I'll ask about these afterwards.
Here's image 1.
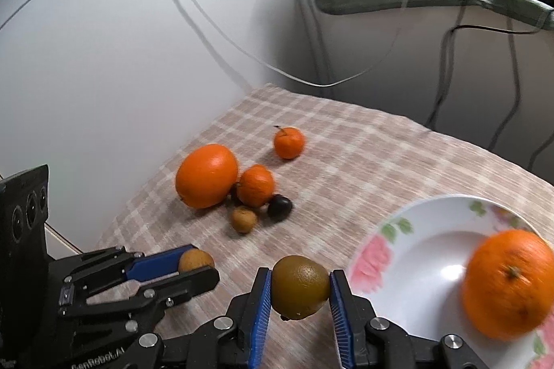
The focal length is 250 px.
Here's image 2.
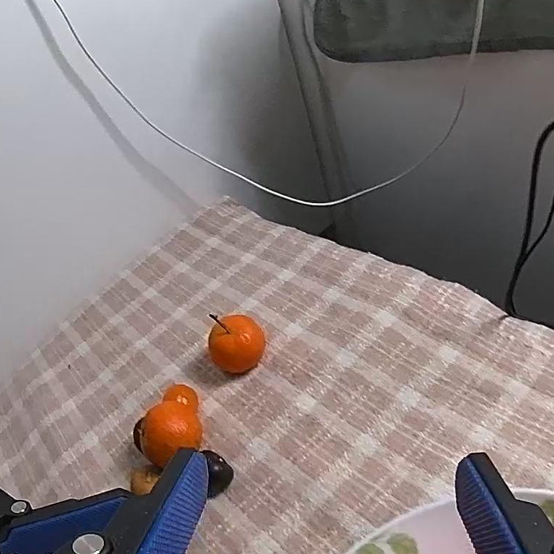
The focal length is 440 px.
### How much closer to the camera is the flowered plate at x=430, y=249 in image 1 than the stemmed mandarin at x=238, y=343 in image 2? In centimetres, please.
9.7 centimetres

